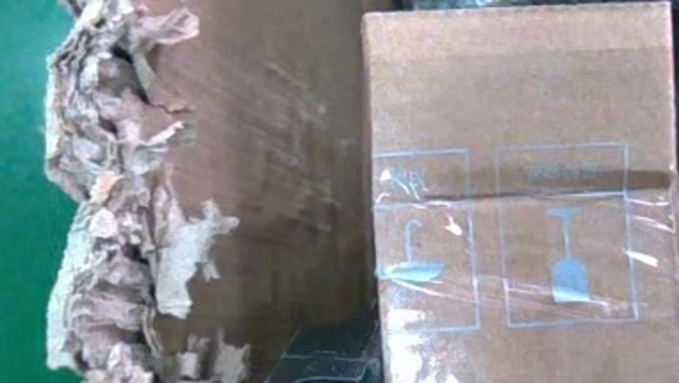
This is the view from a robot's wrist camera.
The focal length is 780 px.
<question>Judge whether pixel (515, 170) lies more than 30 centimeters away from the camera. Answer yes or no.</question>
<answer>No</answer>
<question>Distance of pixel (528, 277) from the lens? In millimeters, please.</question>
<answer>139 millimeters</answer>
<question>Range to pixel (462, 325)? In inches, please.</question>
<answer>5.5 inches</answer>
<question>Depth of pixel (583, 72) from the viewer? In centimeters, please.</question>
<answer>14.2 centimeters</answer>
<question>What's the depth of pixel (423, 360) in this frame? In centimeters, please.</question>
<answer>14.0 centimeters</answer>
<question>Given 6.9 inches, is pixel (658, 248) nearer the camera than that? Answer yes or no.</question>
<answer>Yes</answer>
